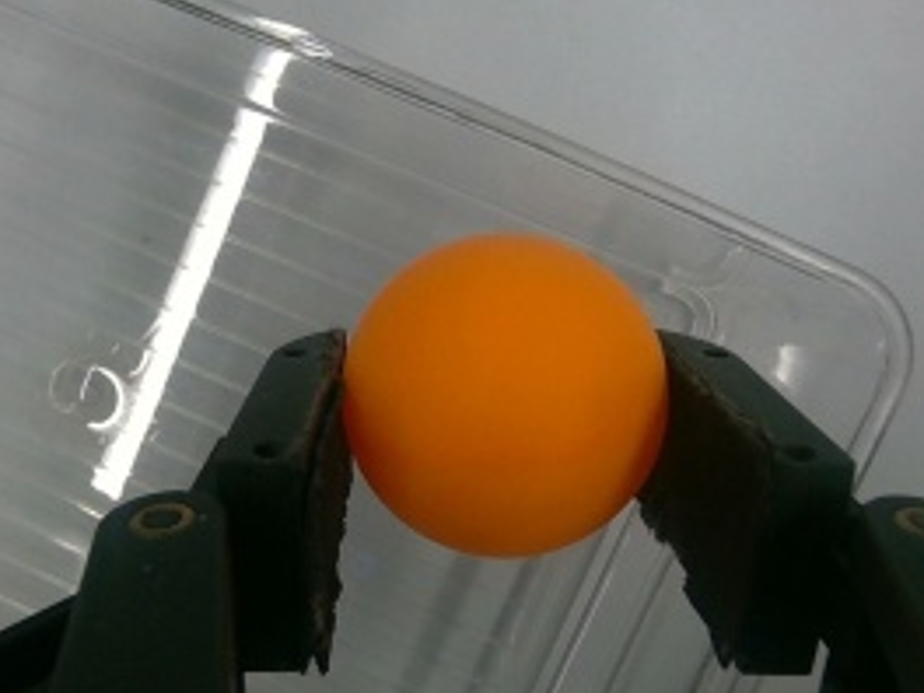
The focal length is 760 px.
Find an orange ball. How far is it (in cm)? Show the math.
Position in the image: (505, 372)
Edges: (505, 236), (505, 554)
Span in pixels = 554 - 236 = 318 px
Actual span ~ 3.4 cm
Depth = focal length * actual span / span in pixels = 760 * 3.4 / 318 = 8.1 cm
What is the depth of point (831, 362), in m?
0.173
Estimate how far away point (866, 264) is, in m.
0.170
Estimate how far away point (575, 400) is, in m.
0.074
